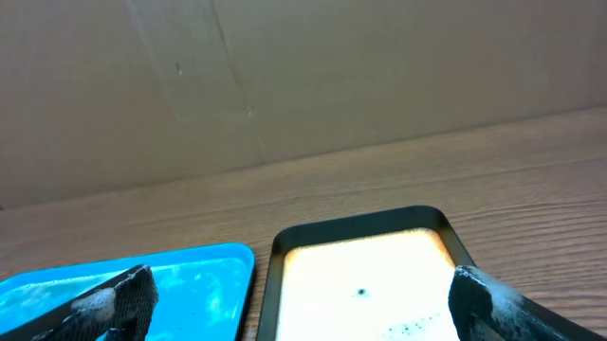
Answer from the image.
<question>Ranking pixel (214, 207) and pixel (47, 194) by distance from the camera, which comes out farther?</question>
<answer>Pixel (47, 194), I'd say.</answer>
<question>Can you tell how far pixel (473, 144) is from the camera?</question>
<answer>That's 0.529 m.</answer>
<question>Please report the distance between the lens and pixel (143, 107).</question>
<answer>That's 0.625 m.</answer>
